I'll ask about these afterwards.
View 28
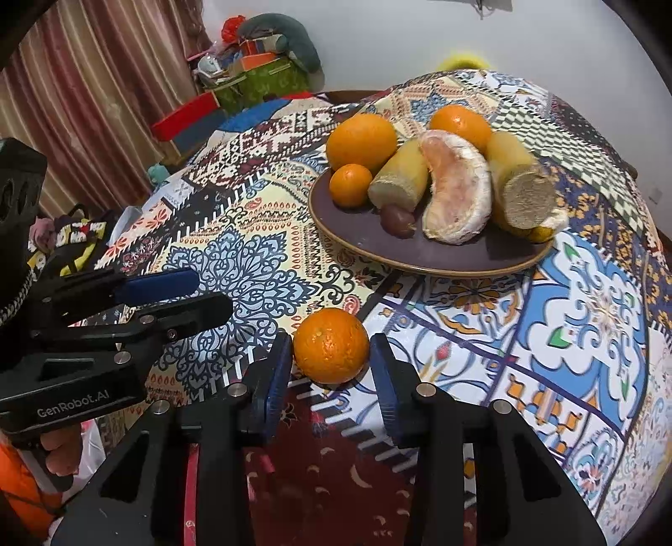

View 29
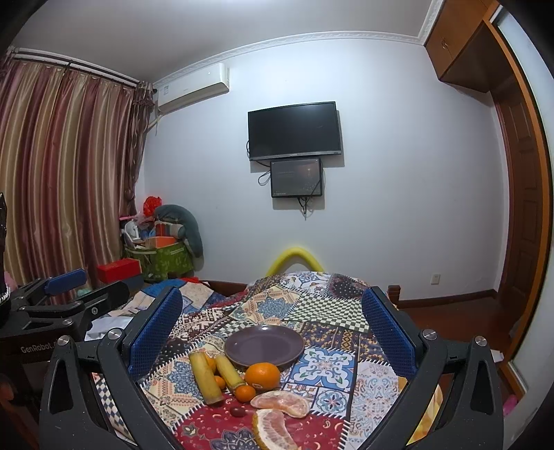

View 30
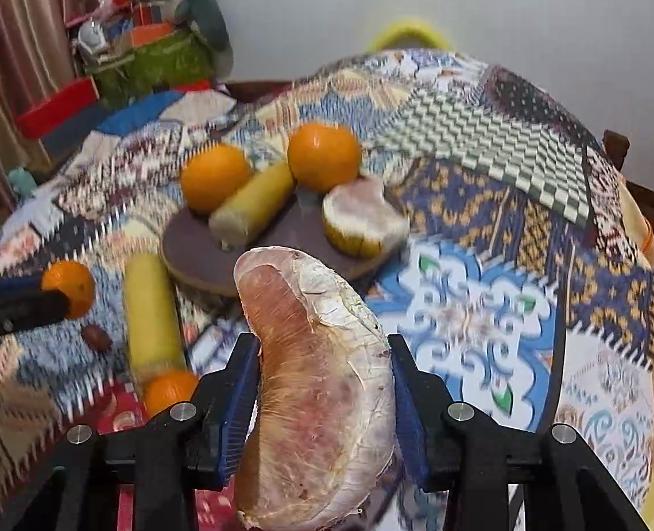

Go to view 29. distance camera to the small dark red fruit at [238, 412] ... 25.8 cm
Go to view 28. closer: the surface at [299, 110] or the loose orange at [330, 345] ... the loose orange at [330, 345]
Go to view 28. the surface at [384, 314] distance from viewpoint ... 14.5 cm
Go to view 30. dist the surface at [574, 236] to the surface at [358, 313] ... 28.7 cm
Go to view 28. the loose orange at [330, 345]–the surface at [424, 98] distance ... 41.5 cm
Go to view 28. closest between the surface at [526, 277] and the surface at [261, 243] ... the surface at [526, 277]
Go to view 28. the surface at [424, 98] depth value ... 32.5 cm
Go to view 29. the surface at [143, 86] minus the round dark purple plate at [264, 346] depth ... 123.6 cm
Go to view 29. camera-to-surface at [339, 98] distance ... 143.7 cm
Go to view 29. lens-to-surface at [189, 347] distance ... 45.6 cm
